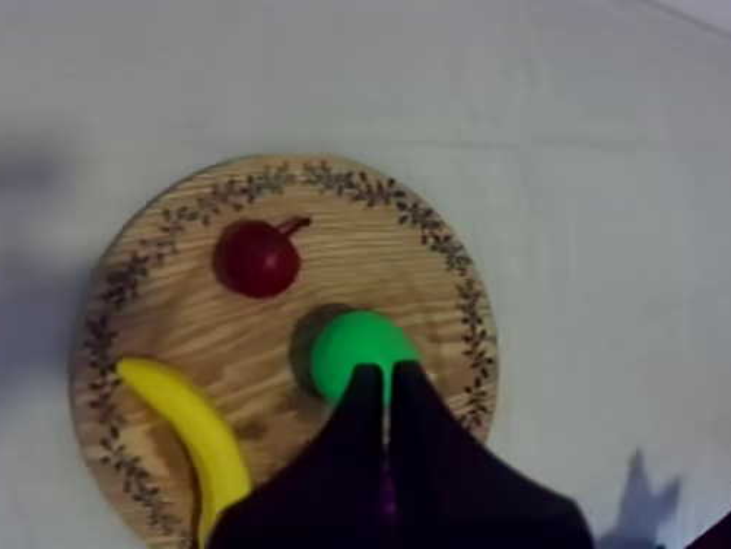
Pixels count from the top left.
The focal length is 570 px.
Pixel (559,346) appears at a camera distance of 19.8 inches.
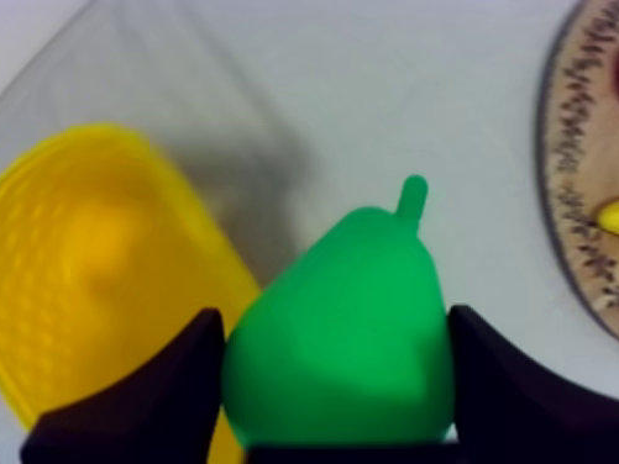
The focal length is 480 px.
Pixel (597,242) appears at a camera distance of 11.7 inches.
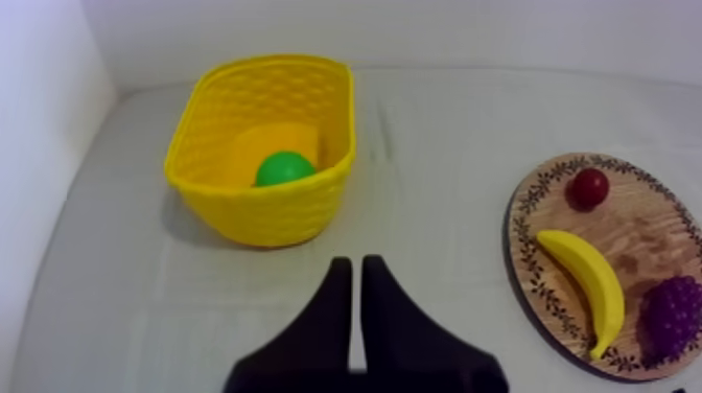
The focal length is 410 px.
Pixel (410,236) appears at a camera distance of 18.2 inches.
